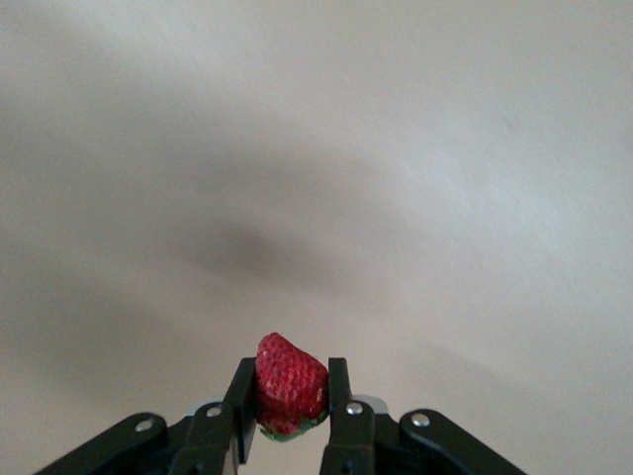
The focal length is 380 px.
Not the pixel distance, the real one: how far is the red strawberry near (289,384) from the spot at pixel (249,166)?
About 17.8 centimeters
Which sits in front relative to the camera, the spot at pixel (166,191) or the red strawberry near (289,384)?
The red strawberry near (289,384)
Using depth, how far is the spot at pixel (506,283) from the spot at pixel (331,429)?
About 20.5 centimeters
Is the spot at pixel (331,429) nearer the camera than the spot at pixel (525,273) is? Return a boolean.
True
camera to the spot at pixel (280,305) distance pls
About 28.8 centimeters
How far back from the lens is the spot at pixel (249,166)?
About 27.3 centimeters
